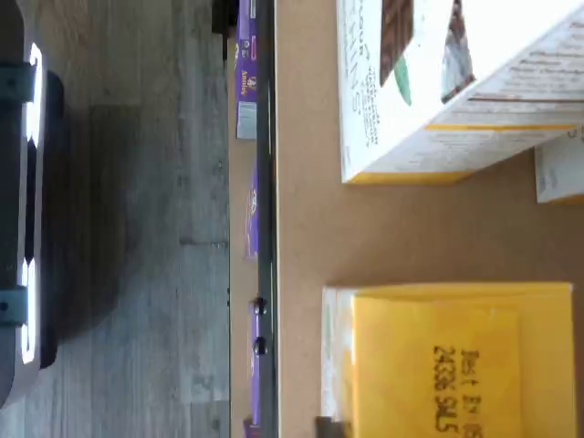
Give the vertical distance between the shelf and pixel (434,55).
0.112 m

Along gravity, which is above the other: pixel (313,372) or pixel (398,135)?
Pixel (398,135)

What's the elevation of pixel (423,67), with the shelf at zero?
0.104 m

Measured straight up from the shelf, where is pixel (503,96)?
0.121 m

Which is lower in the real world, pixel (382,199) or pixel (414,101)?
Pixel (382,199)

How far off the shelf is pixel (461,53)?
0.126 m

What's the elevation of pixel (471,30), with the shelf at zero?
0.131 m

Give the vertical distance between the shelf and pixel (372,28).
0.063 m

